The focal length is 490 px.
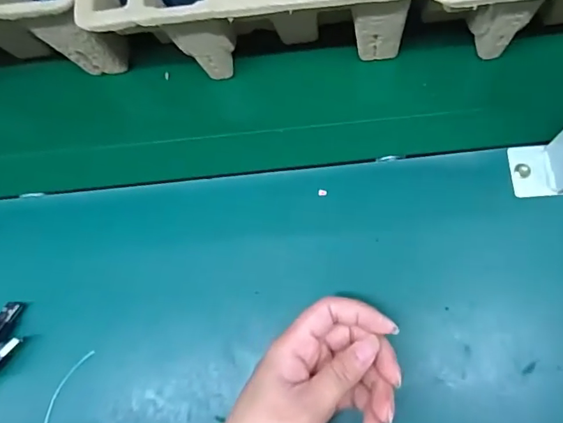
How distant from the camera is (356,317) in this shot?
318 millimetres

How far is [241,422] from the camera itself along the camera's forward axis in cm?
29.6

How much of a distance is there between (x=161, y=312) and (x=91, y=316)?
48 millimetres

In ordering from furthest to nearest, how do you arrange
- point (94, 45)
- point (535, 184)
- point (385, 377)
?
point (94, 45) > point (535, 184) > point (385, 377)

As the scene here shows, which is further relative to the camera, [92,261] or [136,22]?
[92,261]

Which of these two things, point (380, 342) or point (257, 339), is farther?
point (257, 339)

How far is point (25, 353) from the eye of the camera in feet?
1.273

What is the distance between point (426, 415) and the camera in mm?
336

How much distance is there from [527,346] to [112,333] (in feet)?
0.952

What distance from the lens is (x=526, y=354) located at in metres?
0.329

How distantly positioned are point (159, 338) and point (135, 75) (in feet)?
0.703

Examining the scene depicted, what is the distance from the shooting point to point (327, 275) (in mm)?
372

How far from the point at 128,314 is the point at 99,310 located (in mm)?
21

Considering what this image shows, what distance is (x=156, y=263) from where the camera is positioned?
39.4cm

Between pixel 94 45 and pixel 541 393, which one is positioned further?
pixel 94 45

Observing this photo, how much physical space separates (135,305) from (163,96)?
0.577 feet

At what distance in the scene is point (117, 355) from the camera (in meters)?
0.381

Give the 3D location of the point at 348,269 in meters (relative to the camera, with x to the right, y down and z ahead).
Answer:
(0.052, 0.042, 0.373)

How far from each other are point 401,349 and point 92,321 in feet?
0.723

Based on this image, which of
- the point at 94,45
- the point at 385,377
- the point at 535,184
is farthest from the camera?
the point at 94,45

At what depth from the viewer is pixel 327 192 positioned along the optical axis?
1.229 feet

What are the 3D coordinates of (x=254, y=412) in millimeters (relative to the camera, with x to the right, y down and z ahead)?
(-12, 108, 292)

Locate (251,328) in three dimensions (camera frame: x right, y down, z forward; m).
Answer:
(-0.017, 0.080, 0.369)
